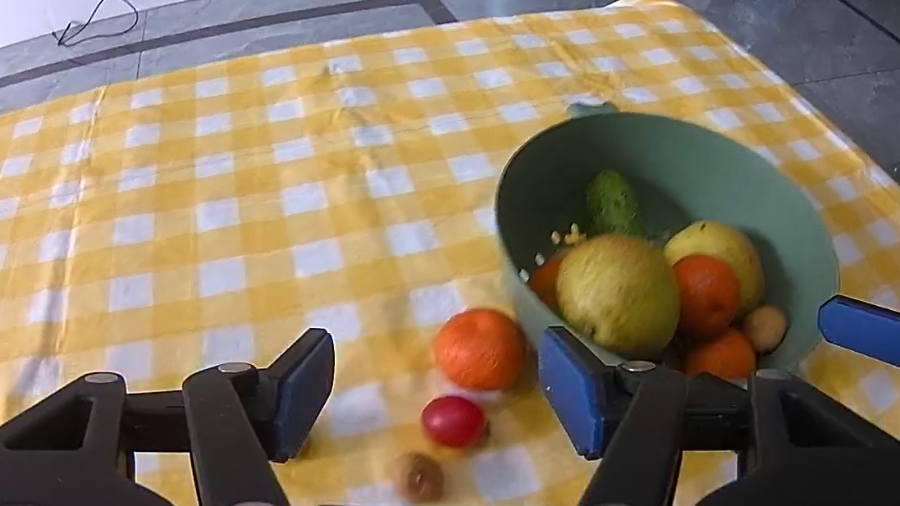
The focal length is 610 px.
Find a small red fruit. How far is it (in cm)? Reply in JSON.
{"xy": [454, 422], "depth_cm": 27.9}
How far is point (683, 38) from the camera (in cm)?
61.9
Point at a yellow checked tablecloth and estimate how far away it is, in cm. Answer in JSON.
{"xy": [188, 207], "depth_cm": 40.9}
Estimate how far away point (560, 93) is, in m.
0.522
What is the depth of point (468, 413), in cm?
28.1
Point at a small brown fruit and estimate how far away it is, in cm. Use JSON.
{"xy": [419, 476], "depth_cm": 25.7}
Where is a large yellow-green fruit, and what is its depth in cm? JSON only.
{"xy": [619, 290], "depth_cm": 24.6}
